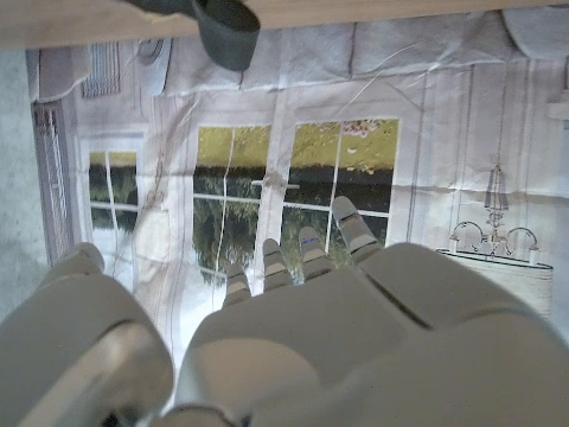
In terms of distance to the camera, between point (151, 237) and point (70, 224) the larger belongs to point (70, 224).
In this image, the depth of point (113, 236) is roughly 623 mm.
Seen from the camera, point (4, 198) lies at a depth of 663 mm.
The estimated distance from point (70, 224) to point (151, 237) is 320 mm.
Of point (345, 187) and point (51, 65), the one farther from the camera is point (51, 65).
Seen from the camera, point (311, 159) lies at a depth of 427 mm.
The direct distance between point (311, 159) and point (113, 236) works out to 539 mm.
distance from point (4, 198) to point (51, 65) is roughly 394 mm
